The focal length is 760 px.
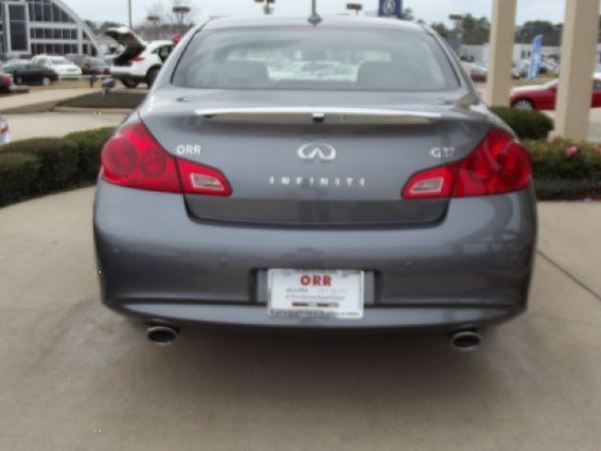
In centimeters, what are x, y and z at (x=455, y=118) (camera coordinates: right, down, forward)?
(59, -41, 287)

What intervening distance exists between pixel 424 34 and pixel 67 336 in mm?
2372

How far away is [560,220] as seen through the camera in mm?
6272

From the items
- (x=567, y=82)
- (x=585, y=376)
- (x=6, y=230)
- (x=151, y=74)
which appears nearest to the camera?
(x=585, y=376)

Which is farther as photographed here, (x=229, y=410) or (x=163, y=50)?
(x=163, y=50)

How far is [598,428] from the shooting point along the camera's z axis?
2.92 meters

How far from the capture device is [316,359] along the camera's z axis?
11.5 feet

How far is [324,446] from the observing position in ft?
9.13

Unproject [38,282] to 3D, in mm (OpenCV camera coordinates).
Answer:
(-1555, 337, 4524)

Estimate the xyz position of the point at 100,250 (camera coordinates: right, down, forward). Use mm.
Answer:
(-758, 94, 2882)

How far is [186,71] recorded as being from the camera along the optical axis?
140 inches

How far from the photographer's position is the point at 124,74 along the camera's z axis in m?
23.8

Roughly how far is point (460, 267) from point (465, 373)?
2.85ft

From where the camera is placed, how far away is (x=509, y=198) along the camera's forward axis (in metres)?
2.88

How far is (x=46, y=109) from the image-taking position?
18899 mm

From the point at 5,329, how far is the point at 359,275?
80.6 inches

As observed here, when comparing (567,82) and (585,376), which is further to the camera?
(567,82)

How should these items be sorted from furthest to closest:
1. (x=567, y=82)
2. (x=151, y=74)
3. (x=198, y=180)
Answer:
(x=151, y=74)
(x=567, y=82)
(x=198, y=180)

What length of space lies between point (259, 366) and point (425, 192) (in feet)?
3.93

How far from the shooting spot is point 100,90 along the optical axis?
24.4 metres

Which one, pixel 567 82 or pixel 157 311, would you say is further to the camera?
pixel 567 82

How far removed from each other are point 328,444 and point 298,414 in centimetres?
25

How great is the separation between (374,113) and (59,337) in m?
1.98
